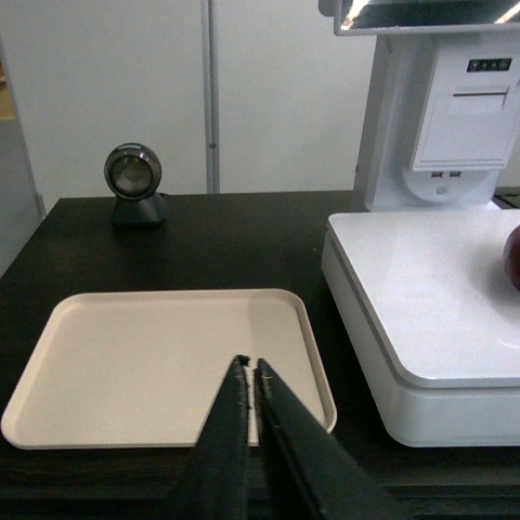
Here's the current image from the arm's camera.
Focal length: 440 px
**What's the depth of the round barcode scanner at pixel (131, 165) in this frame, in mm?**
The round barcode scanner at pixel (131, 165) sits about 679 millimetres away.

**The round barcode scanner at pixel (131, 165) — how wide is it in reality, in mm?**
78 millimetres wide.

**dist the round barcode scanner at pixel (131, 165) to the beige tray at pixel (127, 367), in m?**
About 0.348 metres.

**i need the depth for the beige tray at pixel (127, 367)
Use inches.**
I'd estimate 18.0 inches.

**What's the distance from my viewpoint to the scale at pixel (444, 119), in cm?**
Its depth is about 52.2 centimetres.

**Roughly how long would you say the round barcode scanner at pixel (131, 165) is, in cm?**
About 13.1 centimetres, I think.

